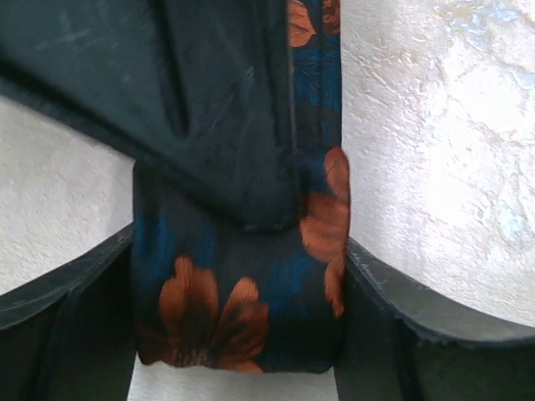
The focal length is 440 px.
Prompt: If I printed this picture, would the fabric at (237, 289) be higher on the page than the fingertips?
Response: No.

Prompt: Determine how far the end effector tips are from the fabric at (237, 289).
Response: 1.8 inches.

